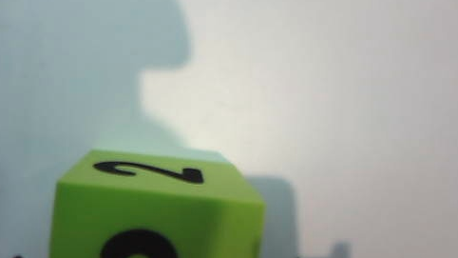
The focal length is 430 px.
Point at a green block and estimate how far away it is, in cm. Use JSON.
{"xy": [156, 241], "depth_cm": 9.6}
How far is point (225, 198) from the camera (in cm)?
9.9
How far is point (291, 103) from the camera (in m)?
0.149
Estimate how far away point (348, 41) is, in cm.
14.9
